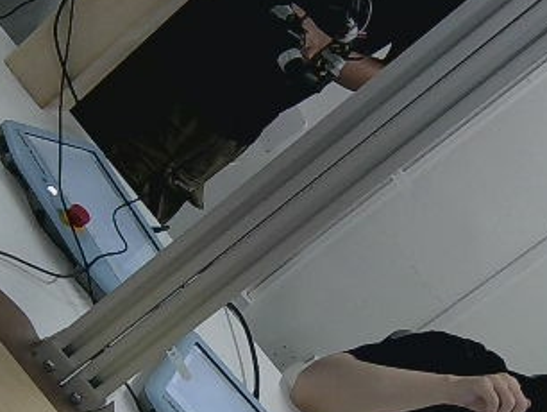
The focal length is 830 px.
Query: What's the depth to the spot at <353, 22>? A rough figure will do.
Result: 126cm.
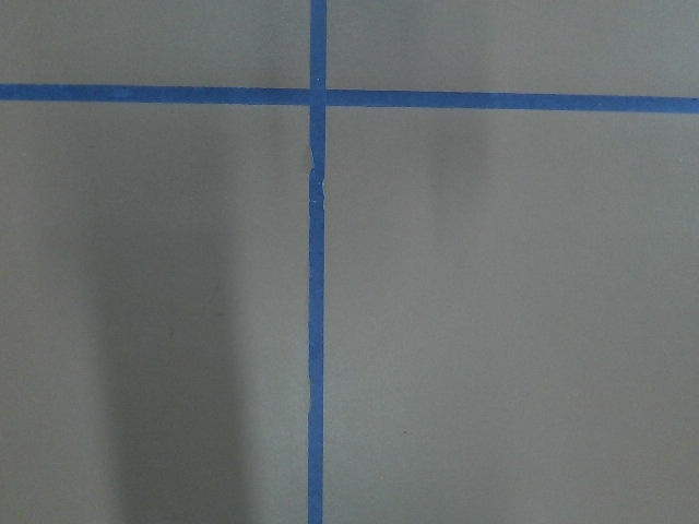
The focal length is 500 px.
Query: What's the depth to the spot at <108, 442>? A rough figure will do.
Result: 33cm.
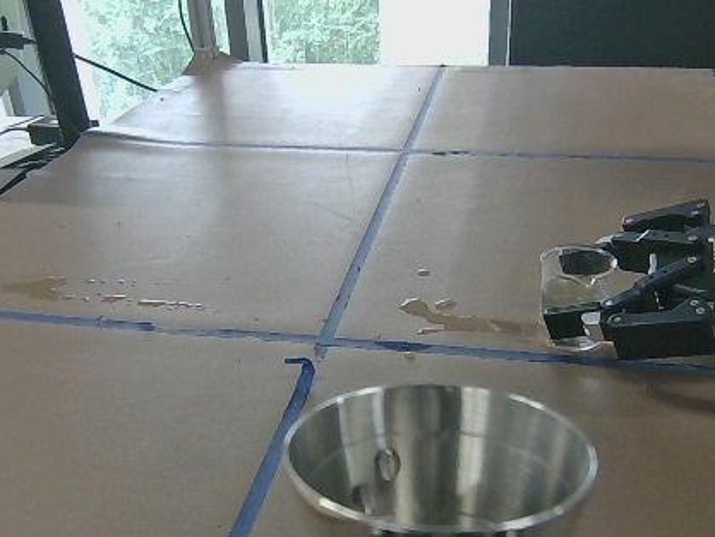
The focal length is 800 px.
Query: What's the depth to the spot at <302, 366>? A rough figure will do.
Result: 54cm.
